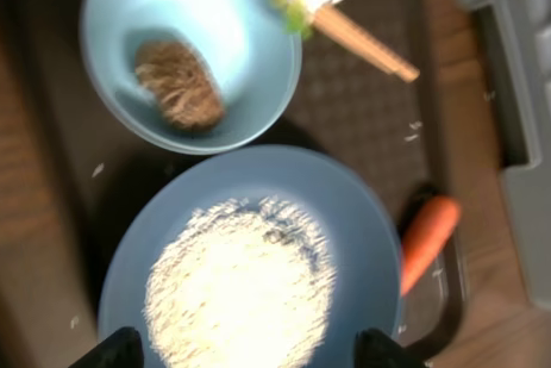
* **sideways alignment to the large blue bowl at (231, 26):** left: 0.013 metres
* **TCP-closest the rice or the brown serving tray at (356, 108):** the rice
* **fingers to the large blue bowl at (231, 26) forward along the gripper's pointing direction:** 0.213 metres
